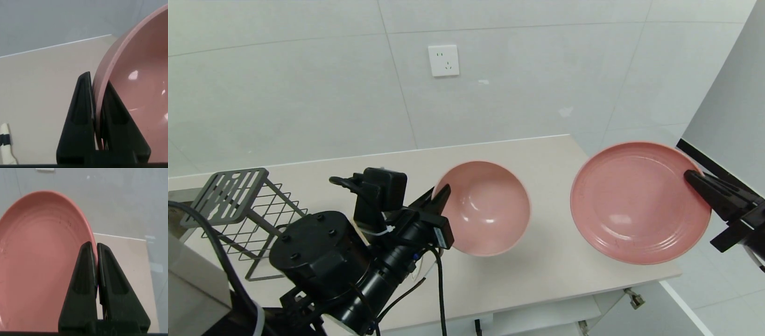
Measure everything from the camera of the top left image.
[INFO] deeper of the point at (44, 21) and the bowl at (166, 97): the point at (44, 21)
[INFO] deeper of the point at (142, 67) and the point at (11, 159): the point at (11, 159)
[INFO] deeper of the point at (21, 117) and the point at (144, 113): the point at (21, 117)
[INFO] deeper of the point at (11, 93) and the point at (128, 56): the point at (11, 93)
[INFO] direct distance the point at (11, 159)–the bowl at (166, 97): 30.0 cm
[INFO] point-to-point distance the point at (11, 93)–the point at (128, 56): 40.2 cm
